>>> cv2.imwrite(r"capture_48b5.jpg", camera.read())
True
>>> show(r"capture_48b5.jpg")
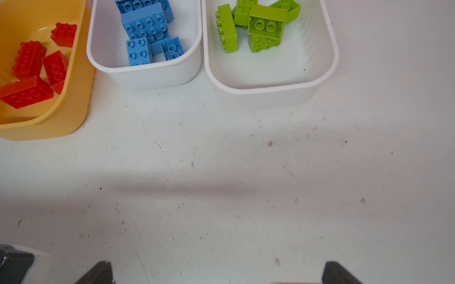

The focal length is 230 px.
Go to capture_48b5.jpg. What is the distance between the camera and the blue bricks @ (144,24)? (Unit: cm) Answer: 34.1 cm
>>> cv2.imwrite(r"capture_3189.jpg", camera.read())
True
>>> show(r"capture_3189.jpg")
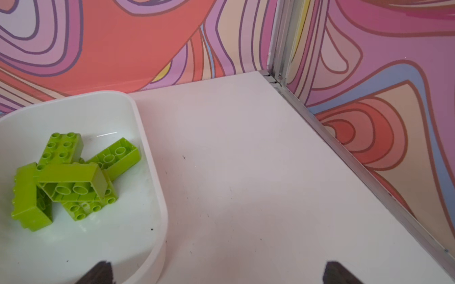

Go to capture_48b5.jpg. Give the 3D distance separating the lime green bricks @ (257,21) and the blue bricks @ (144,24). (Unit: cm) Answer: 16.8 cm
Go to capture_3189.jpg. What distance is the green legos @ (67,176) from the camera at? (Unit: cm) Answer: 19.6 cm
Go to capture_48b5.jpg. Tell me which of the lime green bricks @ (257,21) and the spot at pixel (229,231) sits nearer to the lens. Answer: the spot at pixel (229,231)
